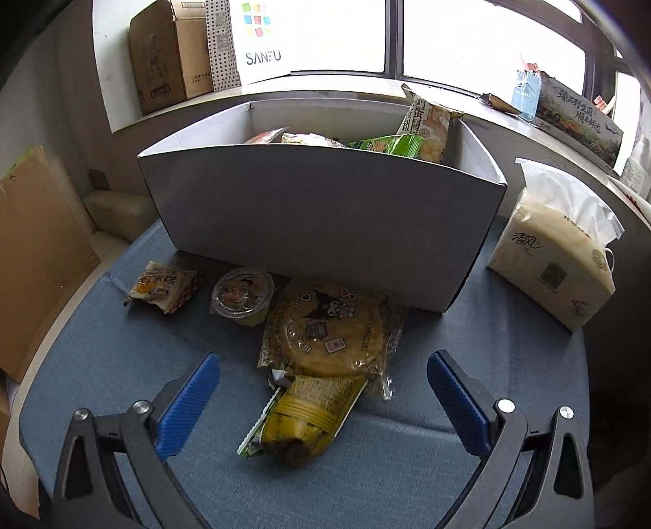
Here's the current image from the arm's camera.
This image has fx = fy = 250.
| direct distance the surface at (110, 338)–the surface at (366, 394) | 24.0 cm |
| closer: the surface at (406, 249) or the surface at (110, 338) | the surface at (406, 249) |
| the surface at (281, 85) depth beyond the surface at (284, 304) | 19.6 cm |
| depth reading for the surface at (188, 358) | 16.9 cm |
